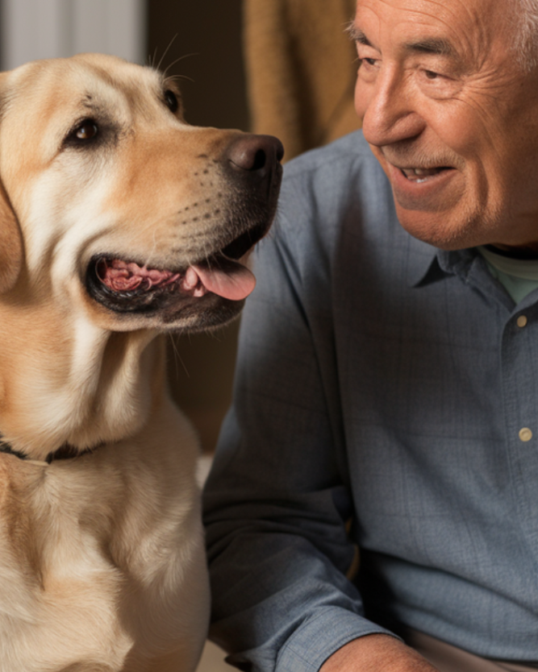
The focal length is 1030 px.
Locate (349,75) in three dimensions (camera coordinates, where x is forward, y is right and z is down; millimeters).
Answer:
(2134, 166, -535)

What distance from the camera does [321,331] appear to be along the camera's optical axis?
53.2 inches

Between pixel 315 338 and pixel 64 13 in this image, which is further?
pixel 64 13

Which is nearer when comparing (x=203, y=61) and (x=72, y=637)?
(x=72, y=637)

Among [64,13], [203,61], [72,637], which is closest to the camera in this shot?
[72,637]

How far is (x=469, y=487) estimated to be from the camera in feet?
4.22

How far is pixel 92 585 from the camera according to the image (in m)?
1.07

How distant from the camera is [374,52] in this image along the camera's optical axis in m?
1.24

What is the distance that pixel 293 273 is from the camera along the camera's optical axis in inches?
54.0

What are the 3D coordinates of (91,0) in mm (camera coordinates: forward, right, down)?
(3042, -517, -979)

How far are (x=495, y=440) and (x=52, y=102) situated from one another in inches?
26.3

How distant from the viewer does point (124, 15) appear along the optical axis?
305cm

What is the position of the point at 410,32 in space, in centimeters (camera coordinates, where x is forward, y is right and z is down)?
(119, 16, -35)

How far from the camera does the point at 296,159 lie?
144 cm

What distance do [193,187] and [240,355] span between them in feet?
1.03

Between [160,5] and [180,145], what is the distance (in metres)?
2.56

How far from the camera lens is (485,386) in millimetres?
1296

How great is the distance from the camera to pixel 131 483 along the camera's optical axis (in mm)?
1150

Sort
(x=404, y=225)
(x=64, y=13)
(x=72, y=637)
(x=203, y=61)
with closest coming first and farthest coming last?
(x=72, y=637)
(x=404, y=225)
(x=64, y=13)
(x=203, y=61)

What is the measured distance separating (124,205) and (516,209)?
1.52ft

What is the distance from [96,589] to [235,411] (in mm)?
353

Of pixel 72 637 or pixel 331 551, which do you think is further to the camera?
pixel 331 551

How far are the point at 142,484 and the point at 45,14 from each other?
7.35ft
